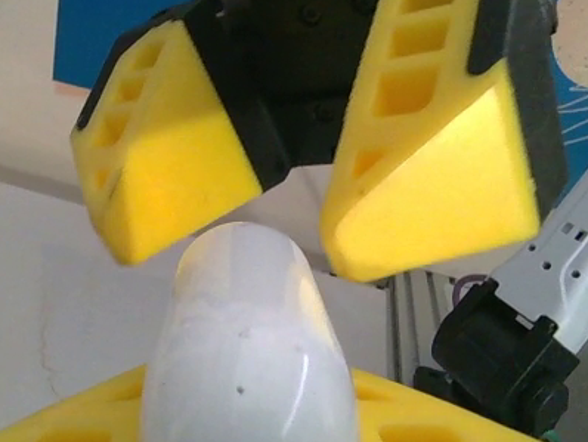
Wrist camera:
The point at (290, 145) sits 7.3 inches from the camera.
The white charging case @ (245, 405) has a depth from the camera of 2.0 inches.
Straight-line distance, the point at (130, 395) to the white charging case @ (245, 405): 1.4 inches.
